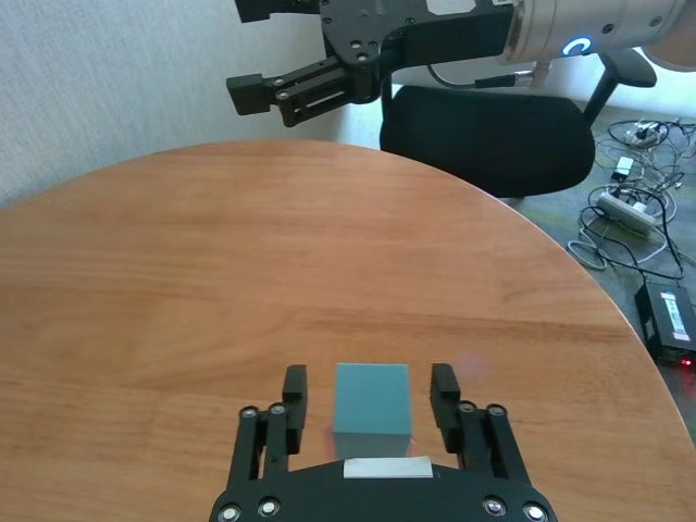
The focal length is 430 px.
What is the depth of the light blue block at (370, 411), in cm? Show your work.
Actual span ~ 2.8 cm
Edges: (334, 411), (410, 411)
Span in pixels = 410 - 334 = 76 px
Distance from the camera = focal length * actual span / span in pixels = 430 * 2.8 / 76 = 15.8 cm
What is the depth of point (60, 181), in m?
0.474
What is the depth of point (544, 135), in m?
1.081
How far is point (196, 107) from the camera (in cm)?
65.9
